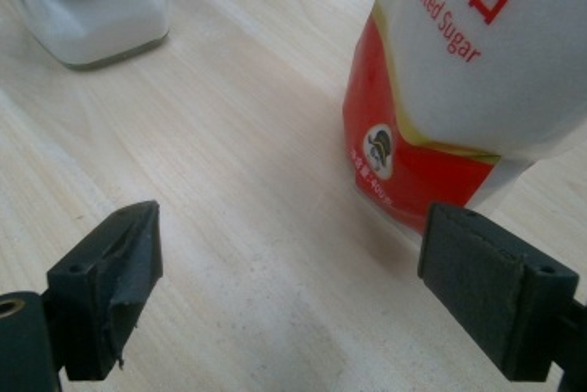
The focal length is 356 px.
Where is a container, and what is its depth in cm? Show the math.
Position in the image: (97, 32)
Endpoints: (33, 33), (166, 33)
Size in the image = 166 - 33 = 133 px
True size ≈ 7.3 cm
Depth = focal length × true size / size in the image = 356 × 7.3 / 133 = 19.5 cm
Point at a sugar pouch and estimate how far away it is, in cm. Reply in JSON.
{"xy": [476, 104], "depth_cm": 10.0}
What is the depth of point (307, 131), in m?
0.198
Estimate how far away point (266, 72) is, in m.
0.223
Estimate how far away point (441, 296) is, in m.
0.090
